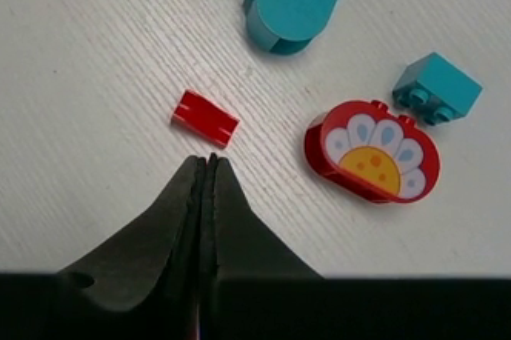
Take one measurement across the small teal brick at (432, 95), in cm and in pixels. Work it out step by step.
Physical size ≈ 3.2 cm
Edge pixels: (420, 115), (453, 65)
Apparent size = sqrt((453 - 420)^2 + (115 - 65)^2) = 60 px
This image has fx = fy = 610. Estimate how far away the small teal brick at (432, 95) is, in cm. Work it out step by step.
Distance = focal length * physical size / apparent size = 610 * 3.2 / 60 = 32.5 cm
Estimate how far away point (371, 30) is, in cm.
33.7
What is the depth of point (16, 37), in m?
0.31
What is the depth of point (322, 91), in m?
0.33
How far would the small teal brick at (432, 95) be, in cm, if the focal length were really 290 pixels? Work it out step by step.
Distance = focal length * physical size / apparent size = 290 * 3.2 / 60 = 15.5 cm
